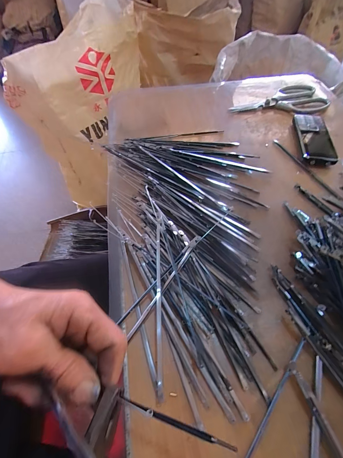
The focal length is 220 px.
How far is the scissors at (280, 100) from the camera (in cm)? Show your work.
Edges: (229, 108), (328, 107)
Actual size parallel to the image plane ≈ 20.1 cm
Size in pixels = √((328 - 229)² + (108 - 107)²) = 99 px
Distance = focal length × actual size / size in pixels = 220 × 20.1 / 99 = 44.7 cm
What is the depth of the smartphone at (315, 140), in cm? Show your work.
Edges: (308, 114), (322, 166)
Actual size parallel to the image plane ≈ 9.4 cm
Size in pixels = √((322 - 308)² + (166 - 114)²) = 54 px
Distance = focal length × actual size / size in pixels = 220 × 9.4 / 54 = 38.3 cm
